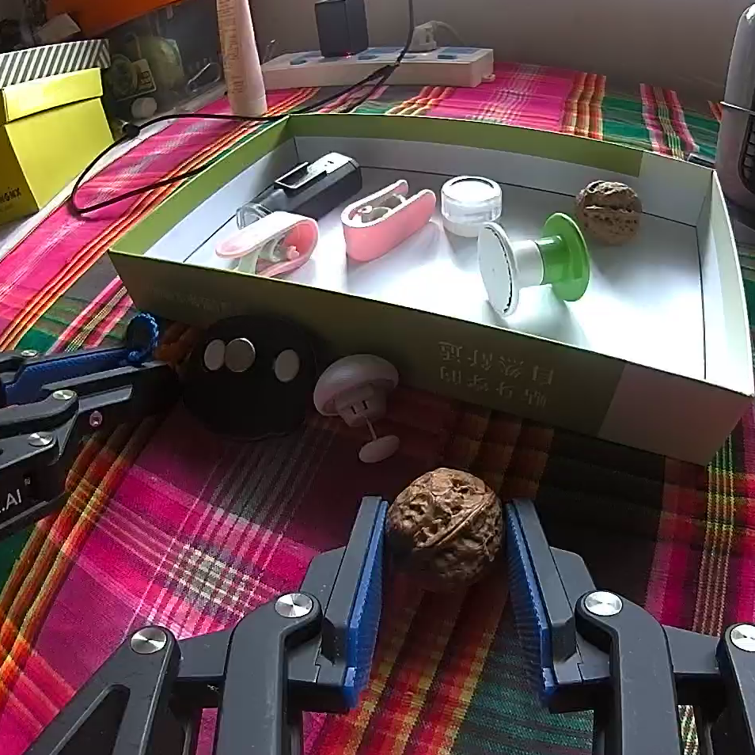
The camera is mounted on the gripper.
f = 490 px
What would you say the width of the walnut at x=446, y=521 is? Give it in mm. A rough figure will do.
~28 mm
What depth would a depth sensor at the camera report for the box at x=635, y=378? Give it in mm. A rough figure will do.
~119 mm
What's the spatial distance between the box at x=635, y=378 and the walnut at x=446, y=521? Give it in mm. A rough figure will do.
~60 mm
